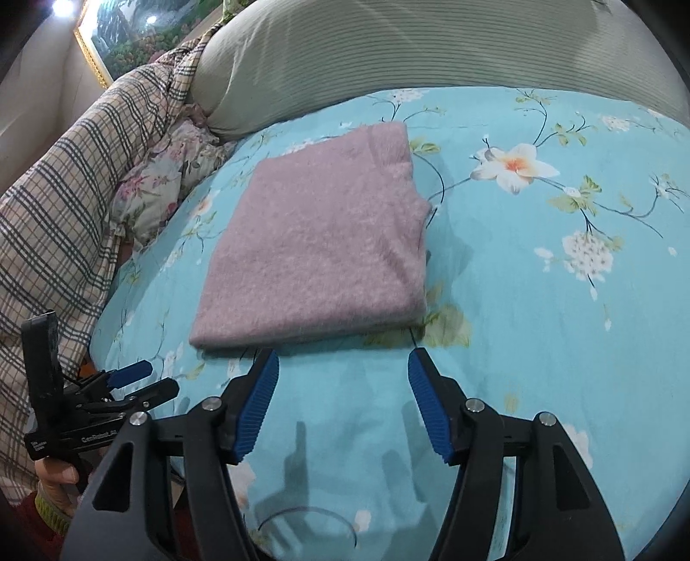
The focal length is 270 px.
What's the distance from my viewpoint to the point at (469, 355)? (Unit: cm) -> It's roughly 15.6cm from the lens.
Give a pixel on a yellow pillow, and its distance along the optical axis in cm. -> I can't see the yellow pillow here.
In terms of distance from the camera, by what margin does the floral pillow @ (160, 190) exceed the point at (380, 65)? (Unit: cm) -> Close to 15.1cm.
